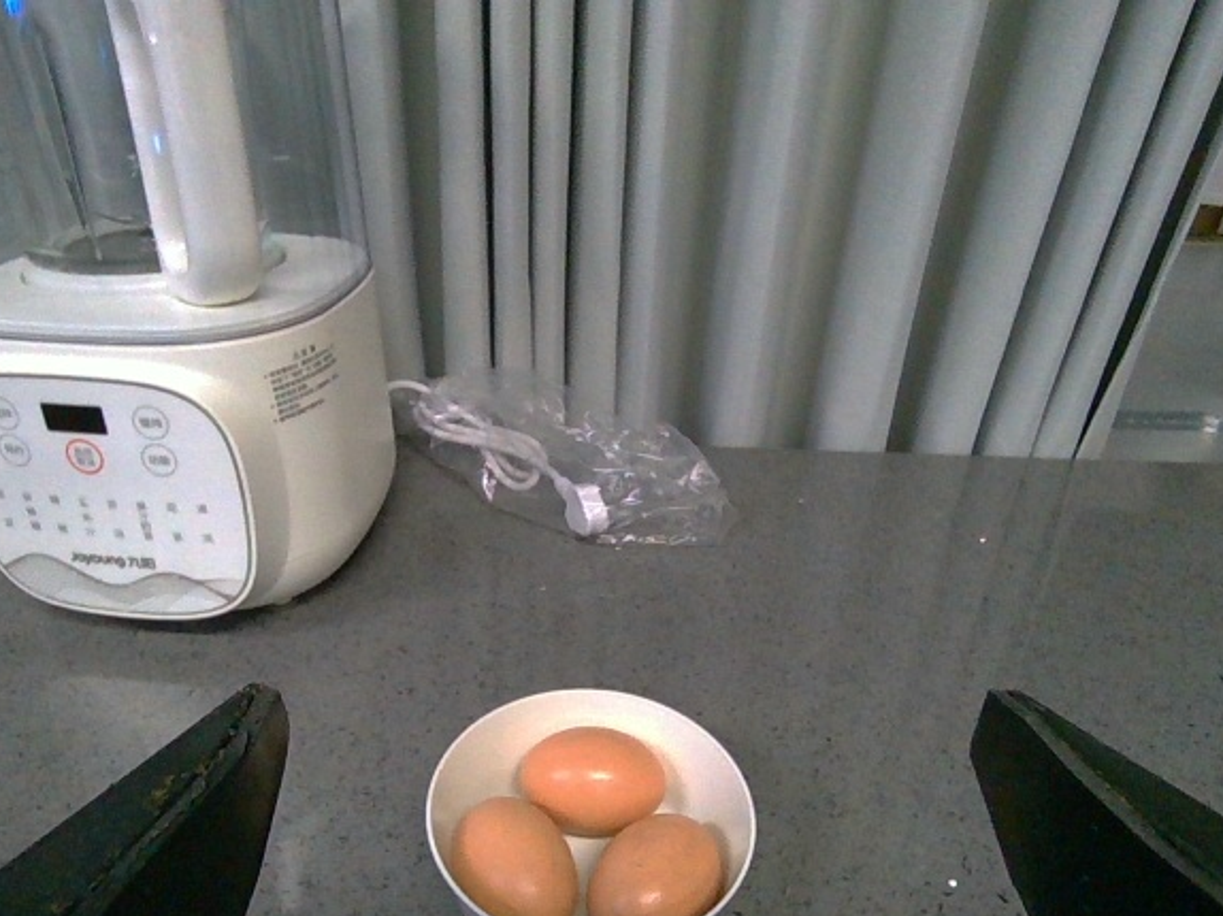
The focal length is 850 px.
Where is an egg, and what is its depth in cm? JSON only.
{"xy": [657, 882], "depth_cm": 28.1}
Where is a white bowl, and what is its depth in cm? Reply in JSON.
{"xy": [708, 789], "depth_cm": 33.0}
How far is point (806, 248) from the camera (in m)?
0.617
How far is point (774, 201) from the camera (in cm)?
57.8
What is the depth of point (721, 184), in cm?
59.9
